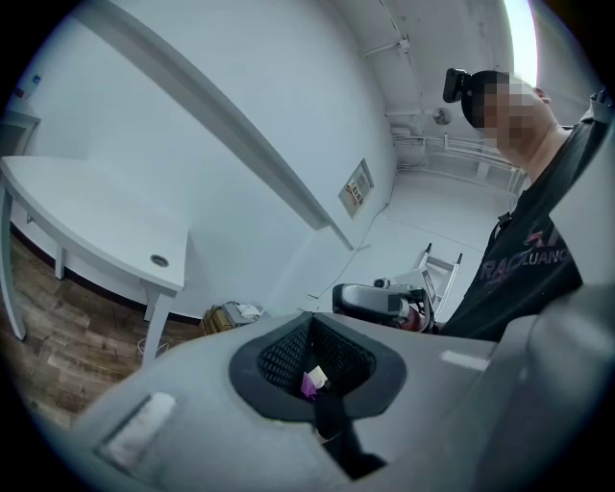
From where this photo was taken, how far away is the surface at (382, 123) (centimetres)? Number only.
136.0
Checking: how far is the surface at (329, 341) from my camera right now (centimetres)? Number only.
8.5
How much more distant from the viewpoint is the surface at (414, 214) than the surface at (338, 323) (centimetres)? Number only.
157.1
How far does the surface at (244, 215) lie from the point of view of this shot (centimetres)? Number only.
94.4
What is the depth value of the surface at (371, 116) (centimetres)? Number only.
120.2
What is the true 3D distance from the surface at (414, 214) to the surface at (371, 116) (centimetres)? Number only.
130.9
